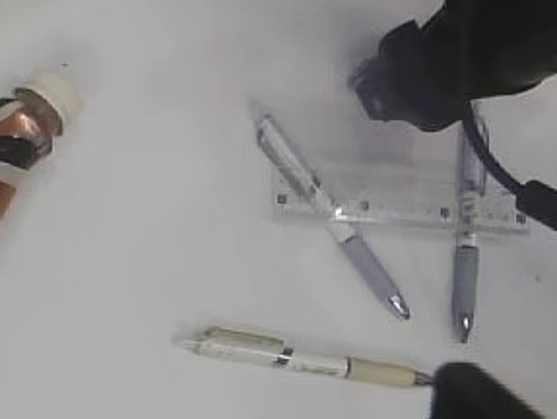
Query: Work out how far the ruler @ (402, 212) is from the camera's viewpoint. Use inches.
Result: 22.1 inches
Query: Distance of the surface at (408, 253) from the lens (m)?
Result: 0.562 metres
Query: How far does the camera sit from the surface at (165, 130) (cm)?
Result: 52.7 centimetres
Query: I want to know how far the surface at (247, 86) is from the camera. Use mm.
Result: 553 millimetres
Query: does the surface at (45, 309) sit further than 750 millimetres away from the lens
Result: no
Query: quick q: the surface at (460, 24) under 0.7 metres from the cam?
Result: yes
